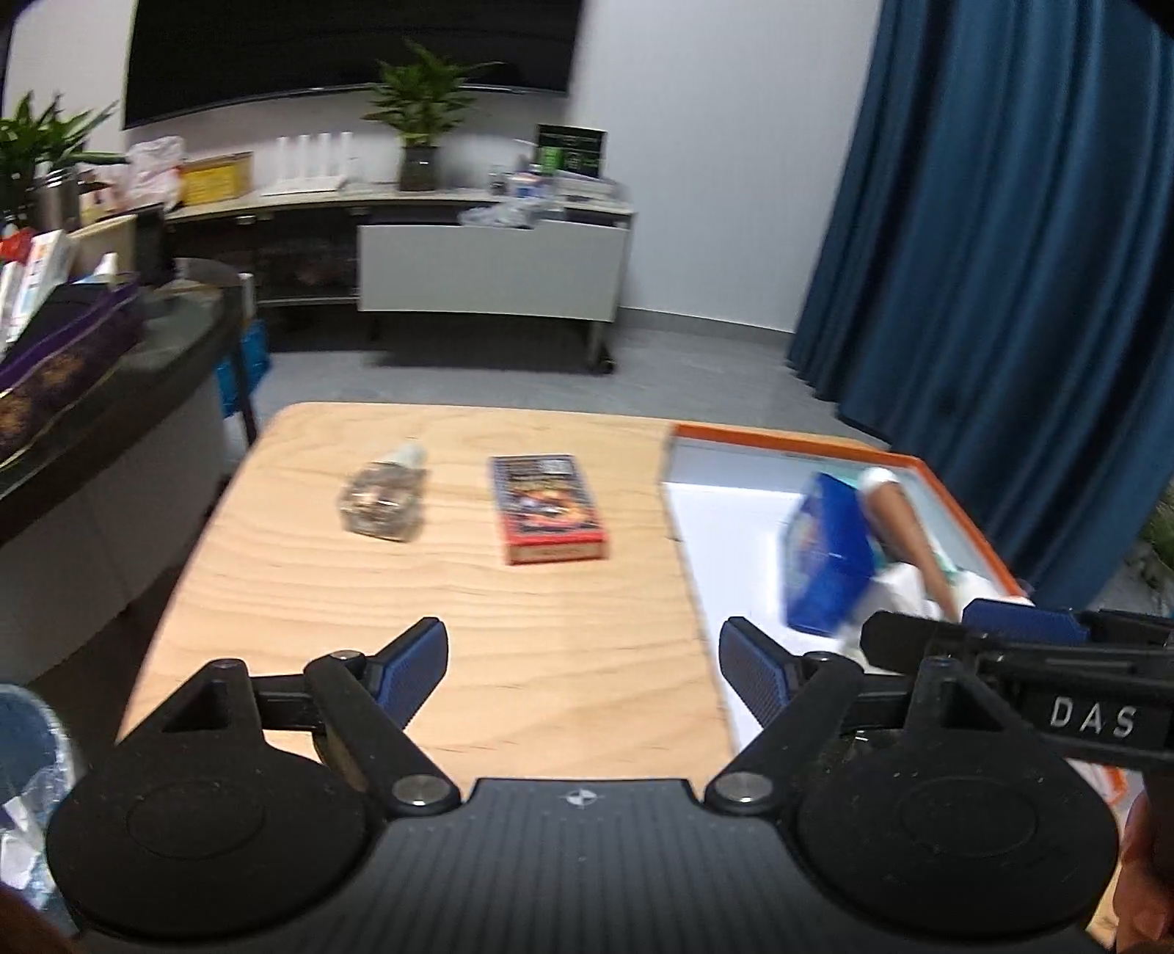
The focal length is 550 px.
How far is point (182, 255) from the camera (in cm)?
105.4
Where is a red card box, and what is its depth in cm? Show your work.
Location: (547, 508)
Endpoints: (497, 511), (593, 504)
Size in pixels = √((593 − 497)² + (511 − 504)²) = 96 px
True size ≈ 6.1 cm
Depth = focal length × true size ÷ size in pixels = 550 × 6.1 ÷ 96 = 34.9 cm
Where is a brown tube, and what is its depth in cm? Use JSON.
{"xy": [907, 525], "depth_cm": 31.1}
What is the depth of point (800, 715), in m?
0.078
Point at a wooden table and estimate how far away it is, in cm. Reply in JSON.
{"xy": [412, 588], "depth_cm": 30.0}
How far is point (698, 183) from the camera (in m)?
1.493
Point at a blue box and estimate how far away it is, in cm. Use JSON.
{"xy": [830, 558], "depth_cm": 28.1}
